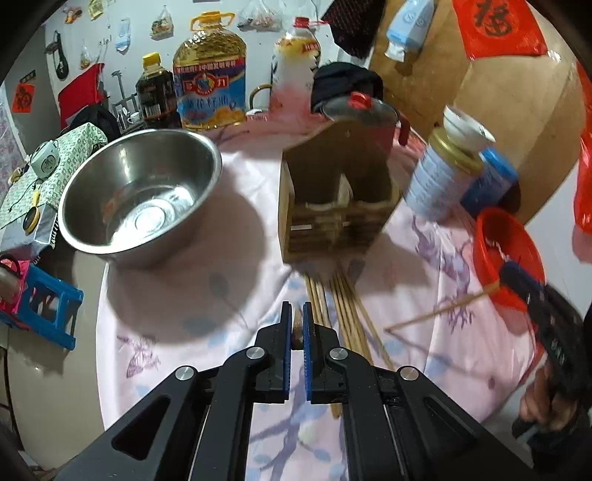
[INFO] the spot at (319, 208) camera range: 253mm
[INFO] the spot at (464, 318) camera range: 321mm
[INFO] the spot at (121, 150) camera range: 295mm
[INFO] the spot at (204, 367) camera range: 246mm
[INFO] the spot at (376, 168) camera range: 281mm
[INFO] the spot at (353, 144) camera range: 248mm
